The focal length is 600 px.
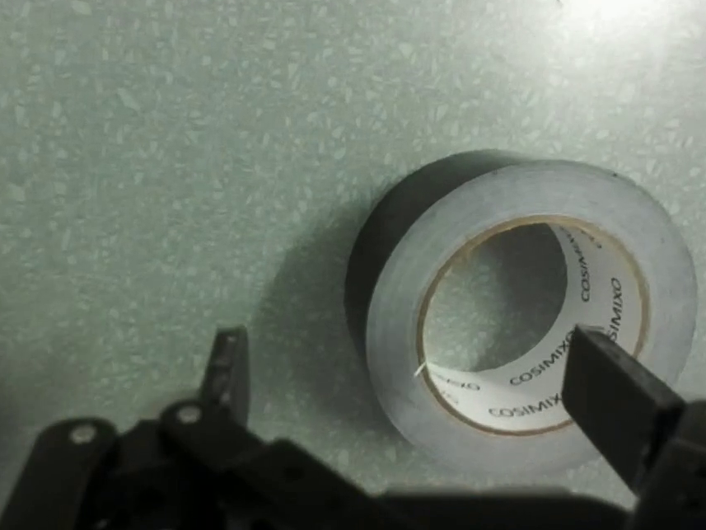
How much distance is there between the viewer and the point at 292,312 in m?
0.255

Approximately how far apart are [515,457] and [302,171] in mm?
135

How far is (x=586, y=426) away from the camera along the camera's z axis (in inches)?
6.18

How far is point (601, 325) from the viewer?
0.241m

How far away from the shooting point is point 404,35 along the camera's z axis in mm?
235

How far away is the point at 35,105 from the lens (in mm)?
219

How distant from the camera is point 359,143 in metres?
0.242

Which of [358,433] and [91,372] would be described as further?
[358,433]

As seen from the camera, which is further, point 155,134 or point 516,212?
point 155,134

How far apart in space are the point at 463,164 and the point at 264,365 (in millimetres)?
117

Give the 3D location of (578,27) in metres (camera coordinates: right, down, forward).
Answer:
(0.086, -0.091, 0.245)

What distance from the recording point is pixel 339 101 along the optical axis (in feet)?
0.778

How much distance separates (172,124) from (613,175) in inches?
6.16

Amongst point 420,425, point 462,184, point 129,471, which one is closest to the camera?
point 129,471

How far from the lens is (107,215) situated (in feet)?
0.763

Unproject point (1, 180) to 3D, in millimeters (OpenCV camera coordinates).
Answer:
(-137, -33, 223)

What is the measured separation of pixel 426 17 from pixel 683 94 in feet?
0.356

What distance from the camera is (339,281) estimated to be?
10.03 inches

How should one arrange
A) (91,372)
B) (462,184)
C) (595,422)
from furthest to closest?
(91,372) → (462,184) → (595,422)

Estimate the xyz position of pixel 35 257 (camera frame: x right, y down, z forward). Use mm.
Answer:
(-128, -3, 232)

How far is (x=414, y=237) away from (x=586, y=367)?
0.219ft

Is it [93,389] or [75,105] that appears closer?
[75,105]

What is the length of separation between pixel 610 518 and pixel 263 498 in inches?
2.08
